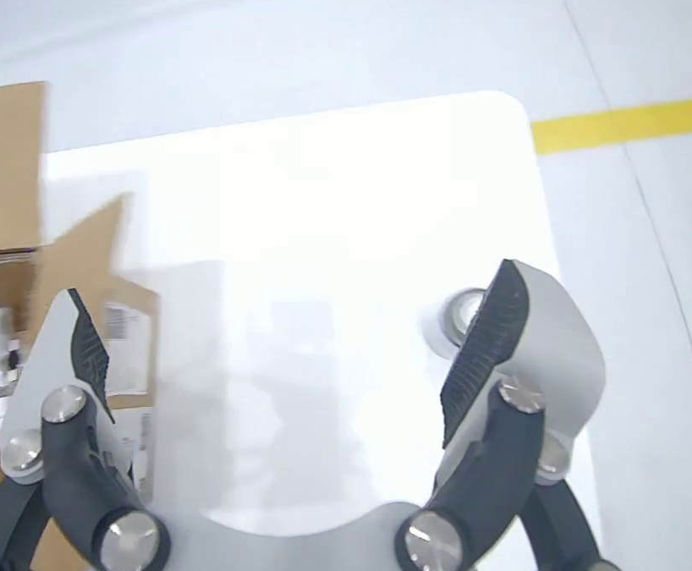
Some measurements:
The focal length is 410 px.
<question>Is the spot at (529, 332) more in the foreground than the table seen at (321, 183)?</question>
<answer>Yes.</answer>
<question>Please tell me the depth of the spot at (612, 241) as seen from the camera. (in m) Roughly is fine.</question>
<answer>Around 0.95 meters.</answer>
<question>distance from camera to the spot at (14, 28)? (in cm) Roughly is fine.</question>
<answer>Around 127 centimeters.</answer>
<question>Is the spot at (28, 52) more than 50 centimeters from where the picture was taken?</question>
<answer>Yes.</answer>
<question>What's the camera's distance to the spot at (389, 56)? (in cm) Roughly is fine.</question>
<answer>Around 113 centimeters.</answer>
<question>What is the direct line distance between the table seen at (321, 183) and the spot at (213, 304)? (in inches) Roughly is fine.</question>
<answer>Around 6 inches.</answer>
